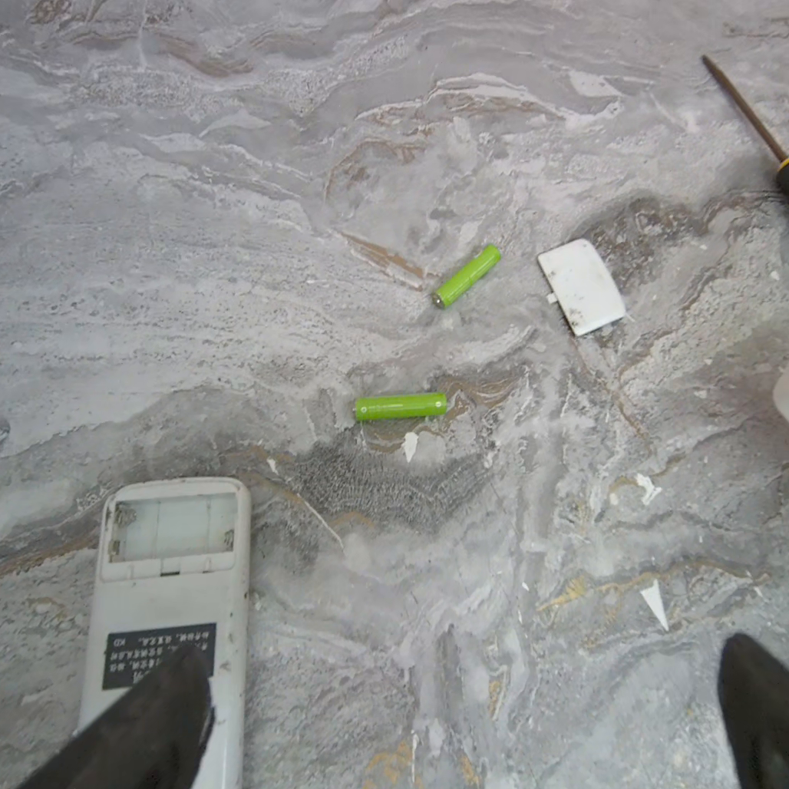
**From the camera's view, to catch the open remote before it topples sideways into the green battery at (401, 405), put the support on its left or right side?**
Right.

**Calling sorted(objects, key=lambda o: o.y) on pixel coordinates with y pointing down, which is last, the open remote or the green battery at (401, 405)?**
The open remote.

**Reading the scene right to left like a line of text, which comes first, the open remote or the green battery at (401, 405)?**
The green battery.

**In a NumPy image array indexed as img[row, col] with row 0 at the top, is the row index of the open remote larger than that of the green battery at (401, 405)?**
Yes.

